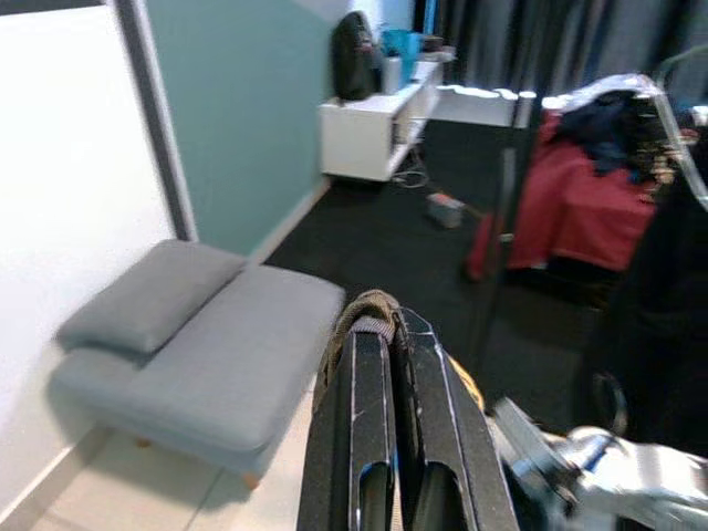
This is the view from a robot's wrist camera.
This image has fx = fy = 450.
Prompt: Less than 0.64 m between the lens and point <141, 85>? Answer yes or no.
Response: No

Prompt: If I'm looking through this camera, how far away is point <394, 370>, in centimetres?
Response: About 8.5 cm

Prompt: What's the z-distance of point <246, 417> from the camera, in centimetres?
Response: About 90.5 cm

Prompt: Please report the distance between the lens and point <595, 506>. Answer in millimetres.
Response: About 352 mm

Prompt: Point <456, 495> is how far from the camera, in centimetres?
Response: About 6.2 cm

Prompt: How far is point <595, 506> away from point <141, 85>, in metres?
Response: About 1.250 m

